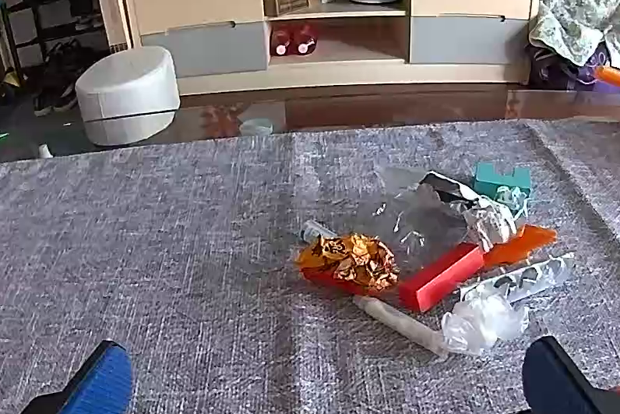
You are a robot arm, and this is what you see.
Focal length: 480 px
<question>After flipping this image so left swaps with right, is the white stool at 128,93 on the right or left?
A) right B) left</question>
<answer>A</answer>
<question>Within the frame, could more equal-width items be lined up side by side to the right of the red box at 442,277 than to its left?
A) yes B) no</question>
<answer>B</answer>
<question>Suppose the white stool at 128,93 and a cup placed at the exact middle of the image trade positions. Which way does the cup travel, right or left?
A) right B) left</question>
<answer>B</answer>
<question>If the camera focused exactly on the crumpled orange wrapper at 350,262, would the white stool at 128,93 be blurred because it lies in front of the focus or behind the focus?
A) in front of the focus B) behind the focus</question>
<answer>B</answer>
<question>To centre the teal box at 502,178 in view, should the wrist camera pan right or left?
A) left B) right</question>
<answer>B</answer>
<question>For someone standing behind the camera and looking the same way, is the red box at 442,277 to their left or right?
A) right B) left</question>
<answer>A</answer>
